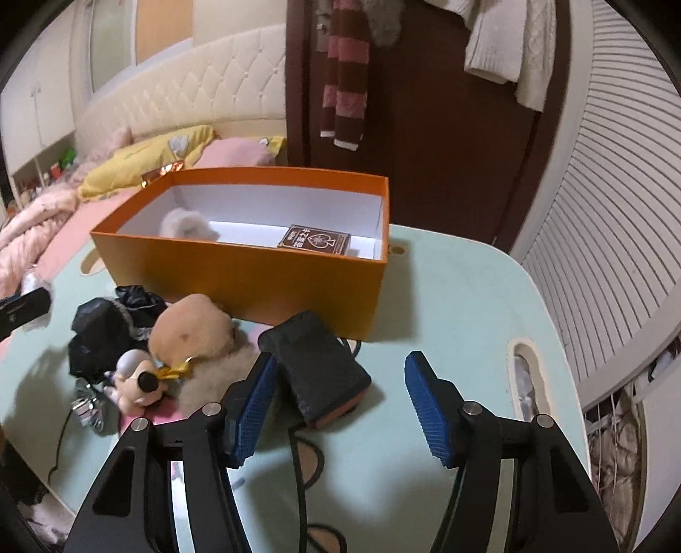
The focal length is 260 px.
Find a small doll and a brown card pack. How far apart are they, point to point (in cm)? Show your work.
Small doll: at (136, 379), depth ≈ 10.5 cm
Brown card pack: at (315, 240), depth ≈ 21.5 cm
Difference in the image plane ≈ 12.8 cm
Depth difference = 21.5 - 10.5 = 11.0 cm
Total distance = √(difference in the image plane² + depth difference²) = √(12.8² + 11.0²) = 16.9 cm
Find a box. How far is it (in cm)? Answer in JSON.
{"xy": [255, 272], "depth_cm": 14.0}
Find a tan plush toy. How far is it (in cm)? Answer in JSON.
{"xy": [191, 332], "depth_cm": 13.2}
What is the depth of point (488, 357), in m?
0.166
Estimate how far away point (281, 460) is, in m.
0.113
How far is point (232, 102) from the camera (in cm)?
68.5
